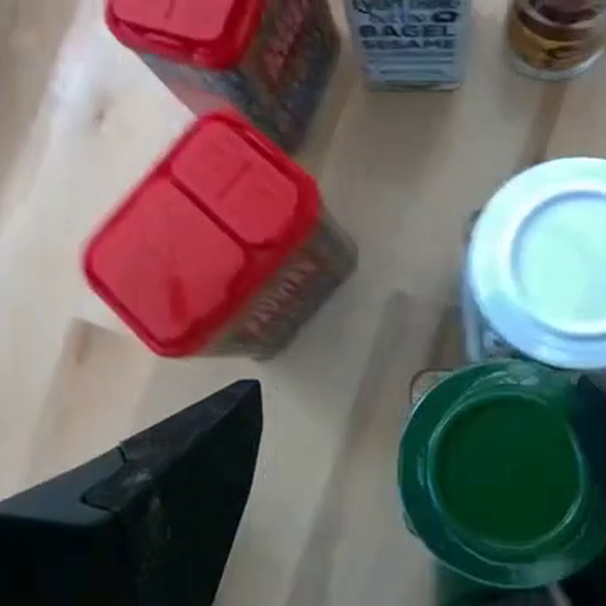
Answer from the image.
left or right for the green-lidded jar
right
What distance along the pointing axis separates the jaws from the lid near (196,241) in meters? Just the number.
0.038
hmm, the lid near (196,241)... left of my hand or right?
left
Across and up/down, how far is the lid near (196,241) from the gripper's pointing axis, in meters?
left 0.052, up 0.024
